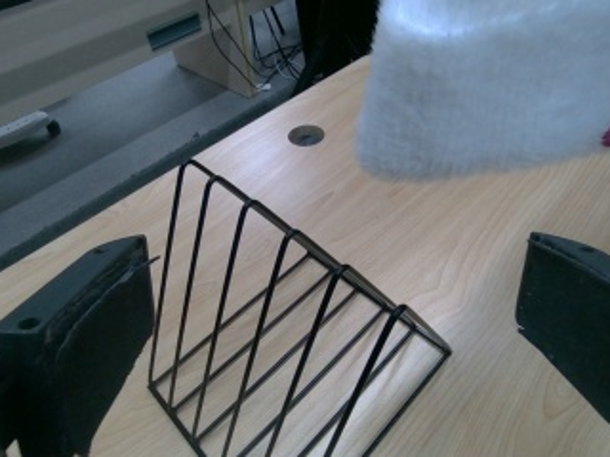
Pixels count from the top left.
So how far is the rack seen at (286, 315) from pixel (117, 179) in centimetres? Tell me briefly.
Somewhere around 129.5 centimeters.
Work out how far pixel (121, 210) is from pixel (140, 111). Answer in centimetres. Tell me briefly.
Best guess: 145.5 centimeters.
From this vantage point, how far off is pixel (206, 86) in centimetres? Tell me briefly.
186.2 centimeters, roughly.
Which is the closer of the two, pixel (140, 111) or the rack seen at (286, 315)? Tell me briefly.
Should be the rack seen at (286, 315).
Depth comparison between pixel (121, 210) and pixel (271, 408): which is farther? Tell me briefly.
Pixel (121, 210) lies farther out.
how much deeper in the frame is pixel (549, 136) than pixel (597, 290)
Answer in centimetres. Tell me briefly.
Pixel (549, 136) is farther by 9.7 centimeters.
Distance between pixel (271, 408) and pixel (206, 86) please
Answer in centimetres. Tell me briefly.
They're about 178.4 centimeters apart.
